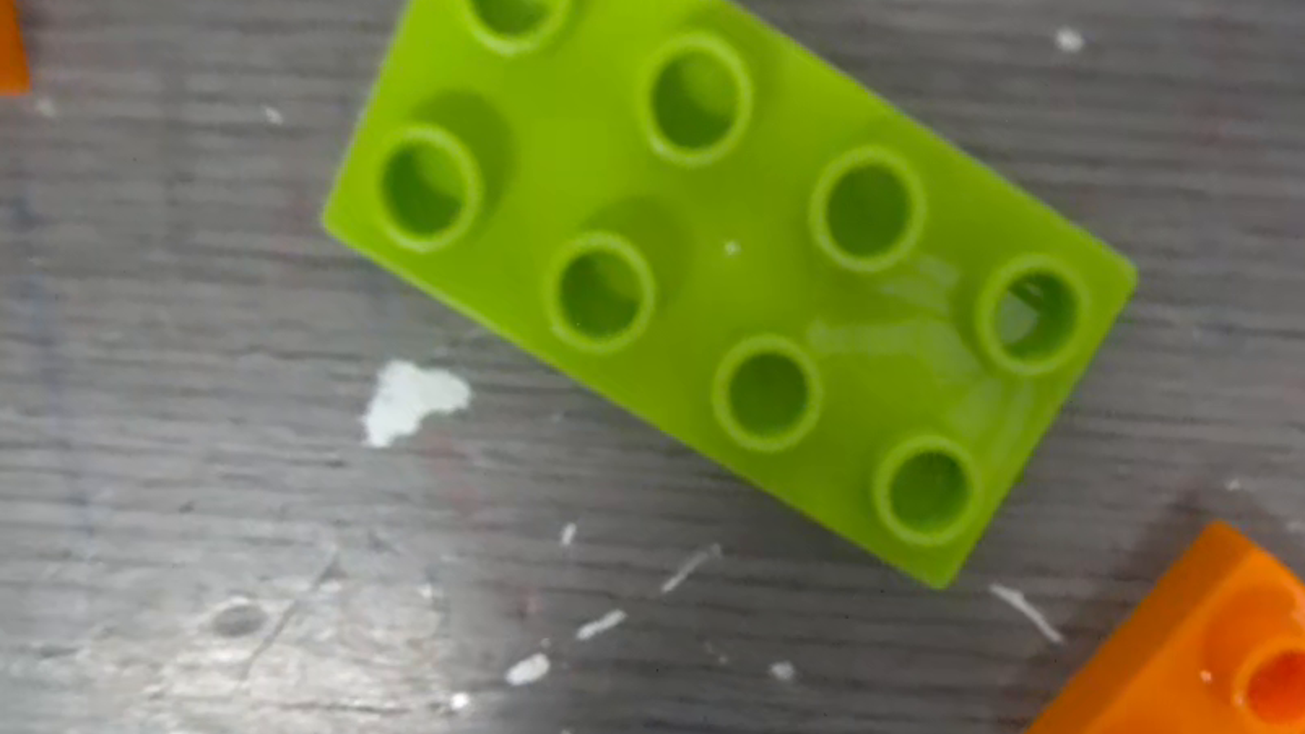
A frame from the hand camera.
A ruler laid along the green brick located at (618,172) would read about 6.1 centimetres.
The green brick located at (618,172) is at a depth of 8.9 centimetres.
